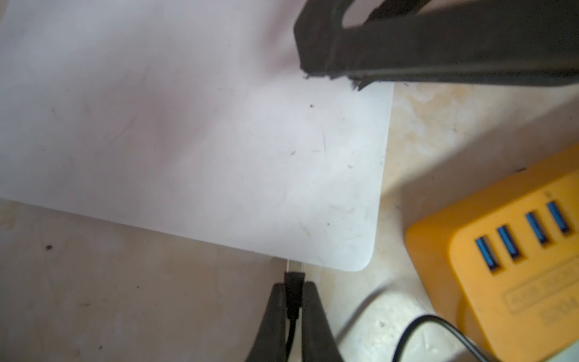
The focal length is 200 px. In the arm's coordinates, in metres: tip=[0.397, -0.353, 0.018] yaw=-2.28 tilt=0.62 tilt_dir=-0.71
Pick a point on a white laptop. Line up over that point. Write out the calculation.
White laptop: at (187, 141)
Where the gripper would land: (292, 293)
Offset right in the image ≈ -0.049 m
Offset up in the image ≈ 0.067 m
Image right, in the arm's axes = (cos(yaw), sin(yaw)) = (cos(-2.28), sin(-2.28)) = (-0.651, -0.759)
Image up, in the arm's axes = (-sin(yaw), cos(yaw)) = (0.759, -0.651)
Move = offset right × image right + offset up × image up = -0.049 × (-0.651, -0.759) + 0.067 × (0.759, -0.651) = (0.083, -0.006) m
Target = tip + move = (0.397, -0.353) + (0.083, -0.006) = (0.480, -0.359) m
Length of the move = √(0.083² + (-0.006)²) = 0.083 m
Lined up to begin with (within 0.02 m)? 0.083 ≥ 0.02, so no
